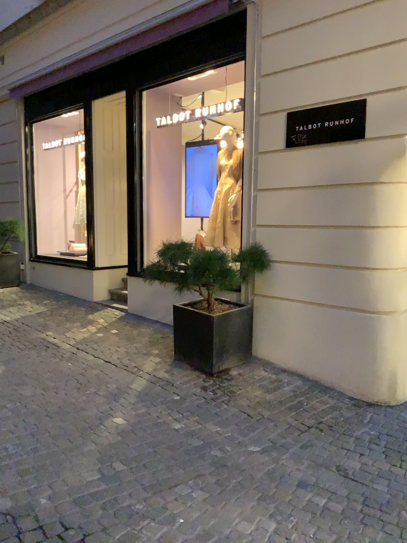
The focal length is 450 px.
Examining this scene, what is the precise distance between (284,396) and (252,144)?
2.56 metres

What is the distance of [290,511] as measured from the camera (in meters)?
2.38

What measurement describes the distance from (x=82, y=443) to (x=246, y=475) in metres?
1.06

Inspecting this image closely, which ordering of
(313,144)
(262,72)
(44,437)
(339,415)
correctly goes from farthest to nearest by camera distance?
(262,72) > (313,144) > (339,415) > (44,437)

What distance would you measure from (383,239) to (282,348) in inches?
59.6

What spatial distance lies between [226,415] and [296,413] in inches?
23.1

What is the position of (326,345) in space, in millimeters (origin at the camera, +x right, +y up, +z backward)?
(1183, -766, -4289)

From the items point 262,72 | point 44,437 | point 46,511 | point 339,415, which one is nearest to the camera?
point 46,511

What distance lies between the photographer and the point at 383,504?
2.53 metres

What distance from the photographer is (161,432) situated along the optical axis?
3.16 meters

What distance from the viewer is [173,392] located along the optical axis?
3.92m

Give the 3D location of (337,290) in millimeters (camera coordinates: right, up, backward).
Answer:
(1257, -234, -4195)

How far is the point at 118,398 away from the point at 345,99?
326 cm

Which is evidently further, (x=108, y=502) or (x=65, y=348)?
(x=65, y=348)

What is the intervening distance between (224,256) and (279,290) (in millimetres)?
888

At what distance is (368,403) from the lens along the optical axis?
3926 millimetres

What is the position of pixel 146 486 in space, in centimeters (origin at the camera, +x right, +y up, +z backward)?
(-31, -122, -249)

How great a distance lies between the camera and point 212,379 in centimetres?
424

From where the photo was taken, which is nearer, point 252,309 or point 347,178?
point 347,178

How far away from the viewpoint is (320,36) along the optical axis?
4.13m

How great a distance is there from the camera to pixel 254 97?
4680 mm

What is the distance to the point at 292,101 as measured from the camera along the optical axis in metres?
4.38

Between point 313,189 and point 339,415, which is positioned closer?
point 339,415
